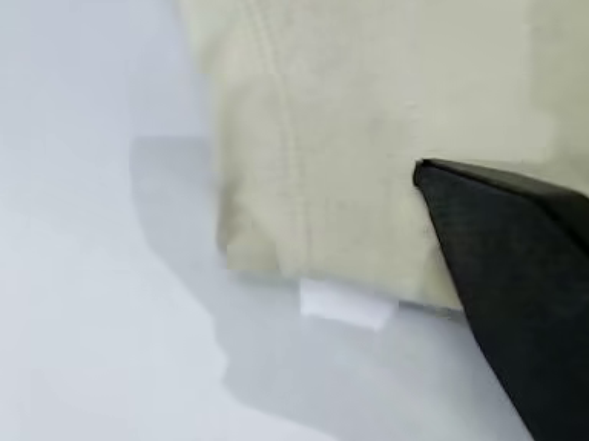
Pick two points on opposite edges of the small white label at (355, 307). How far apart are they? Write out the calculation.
Actual size ≈ 2.3 cm
Opposite edges: (300, 295), (391, 315)
Apparent size = √((391 - 300)² + (315 - 295)²) = 93 px
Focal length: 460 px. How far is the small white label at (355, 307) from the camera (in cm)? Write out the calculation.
Depth = focal length · actual size / apparent size = 460 · 2.3 / 93 = 11.4 cm
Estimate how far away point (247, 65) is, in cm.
11.4
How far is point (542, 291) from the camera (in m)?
0.064
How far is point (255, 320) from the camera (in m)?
0.125
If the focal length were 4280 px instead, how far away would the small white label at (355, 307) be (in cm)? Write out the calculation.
Depth = focal length · actual size / apparent size = 4280 · 2.3 / 93 = 105.8 cm
